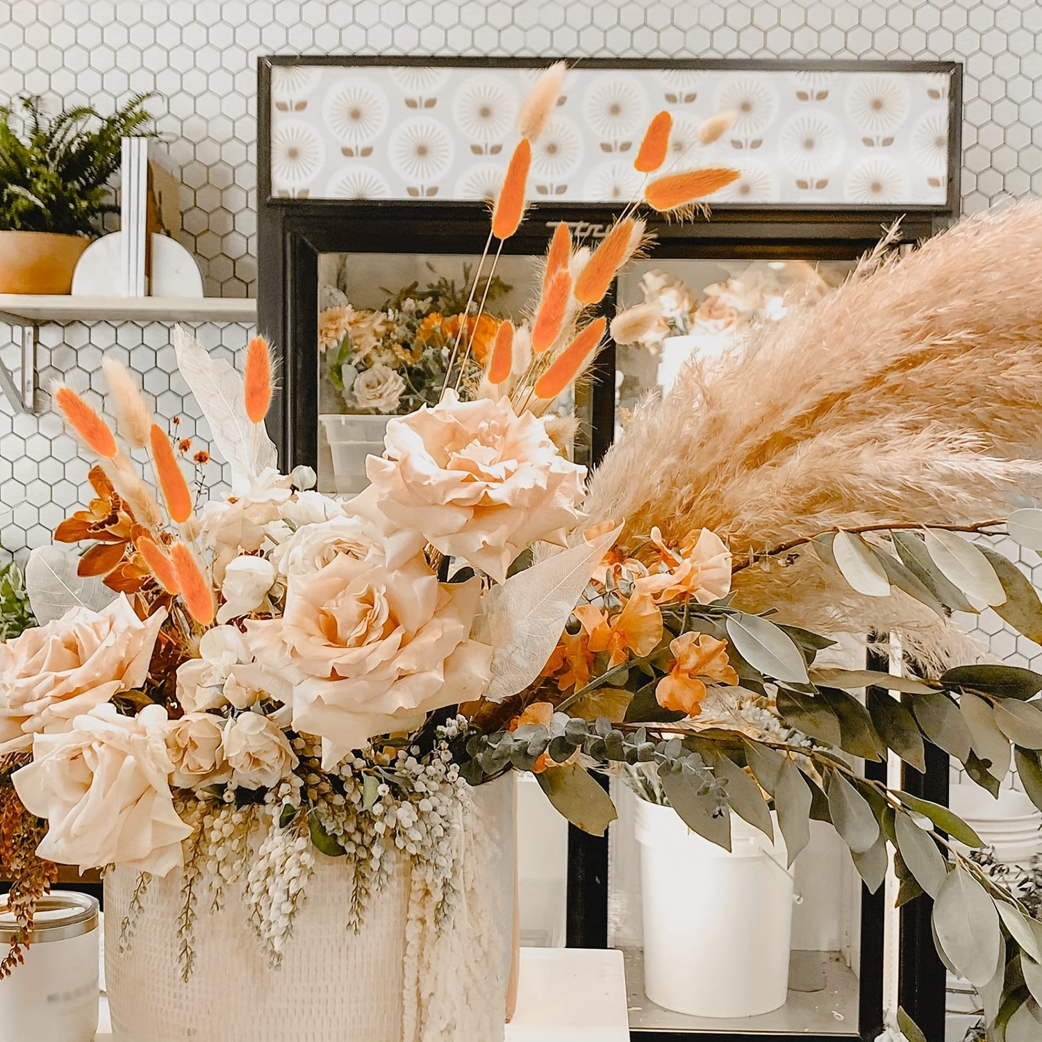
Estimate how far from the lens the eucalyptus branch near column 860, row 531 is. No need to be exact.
Roughly 89 cm

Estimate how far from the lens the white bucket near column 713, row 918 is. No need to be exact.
Roughly 280 cm

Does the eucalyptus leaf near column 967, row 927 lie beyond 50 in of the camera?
No

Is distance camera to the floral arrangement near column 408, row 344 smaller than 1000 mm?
No

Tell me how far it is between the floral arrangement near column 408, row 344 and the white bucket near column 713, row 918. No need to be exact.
Roughly 116 cm

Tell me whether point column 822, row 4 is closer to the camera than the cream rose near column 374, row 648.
No

